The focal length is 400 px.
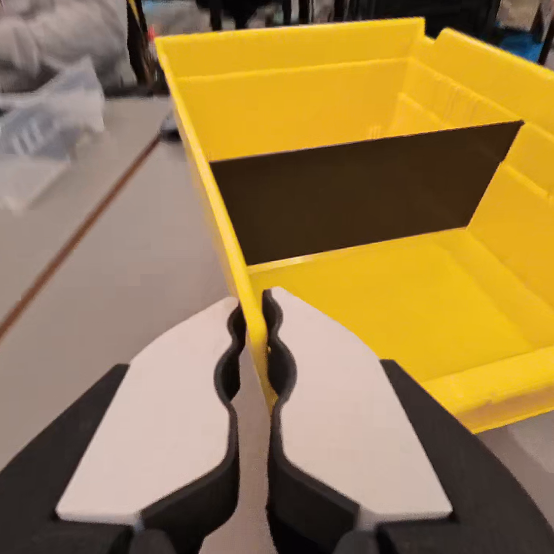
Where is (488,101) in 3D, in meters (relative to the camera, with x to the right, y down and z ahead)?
(0.137, -0.111, 0.283)

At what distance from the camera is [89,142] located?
67.9 centimetres

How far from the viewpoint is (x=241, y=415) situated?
0.910 feet

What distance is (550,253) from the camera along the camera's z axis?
24.4cm

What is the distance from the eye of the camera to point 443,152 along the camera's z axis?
255 mm

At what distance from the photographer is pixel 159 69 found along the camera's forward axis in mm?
1330

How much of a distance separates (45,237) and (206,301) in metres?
0.253

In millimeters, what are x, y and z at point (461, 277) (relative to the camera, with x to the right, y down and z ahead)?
(118, 3, 263)

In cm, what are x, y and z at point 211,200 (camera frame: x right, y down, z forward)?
(-2.5, -2.8, 15.7)

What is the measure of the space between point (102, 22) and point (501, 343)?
1.003 m

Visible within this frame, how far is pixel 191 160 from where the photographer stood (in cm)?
21.2

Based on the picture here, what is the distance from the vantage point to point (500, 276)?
0.868ft

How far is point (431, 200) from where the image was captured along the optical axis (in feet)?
0.904

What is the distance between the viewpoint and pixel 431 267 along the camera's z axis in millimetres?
270
